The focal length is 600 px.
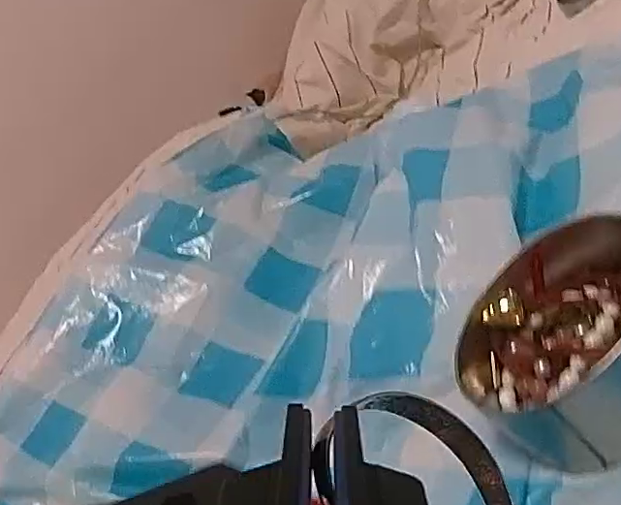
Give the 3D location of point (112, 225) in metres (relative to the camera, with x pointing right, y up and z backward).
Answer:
(-0.197, 0.028, -0.573)

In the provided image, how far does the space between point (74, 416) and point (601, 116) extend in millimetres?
465

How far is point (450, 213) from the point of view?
0.34m

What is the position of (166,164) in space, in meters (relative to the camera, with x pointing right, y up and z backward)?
(-0.153, 0.094, -0.615)

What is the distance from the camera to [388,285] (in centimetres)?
35.5

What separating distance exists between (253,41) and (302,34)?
0.725 feet

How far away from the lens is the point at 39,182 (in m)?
0.85

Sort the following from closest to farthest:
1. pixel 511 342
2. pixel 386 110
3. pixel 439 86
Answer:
pixel 511 342, pixel 439 86, pixel 386 110

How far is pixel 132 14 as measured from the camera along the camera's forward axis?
3.205ft

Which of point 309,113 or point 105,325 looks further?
point 309,113

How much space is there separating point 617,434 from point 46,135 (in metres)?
0.90

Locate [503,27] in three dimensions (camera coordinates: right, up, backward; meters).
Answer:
(0.237, 0.281, -0.677)

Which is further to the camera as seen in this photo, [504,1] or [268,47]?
[268,47]

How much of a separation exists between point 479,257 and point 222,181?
0.34 metres

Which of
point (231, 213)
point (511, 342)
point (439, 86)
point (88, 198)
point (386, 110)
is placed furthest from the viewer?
point (88, 198)

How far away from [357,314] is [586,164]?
17.3cm

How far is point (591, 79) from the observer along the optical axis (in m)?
0.39

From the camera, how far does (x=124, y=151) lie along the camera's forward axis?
933 mm

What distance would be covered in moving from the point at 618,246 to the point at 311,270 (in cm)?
34.5

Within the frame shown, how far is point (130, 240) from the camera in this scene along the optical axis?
55.1 centimetres

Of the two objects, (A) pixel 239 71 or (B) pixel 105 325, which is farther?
(A) pixel 239 71

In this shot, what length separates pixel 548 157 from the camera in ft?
1.23

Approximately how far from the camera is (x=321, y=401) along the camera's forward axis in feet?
1.19
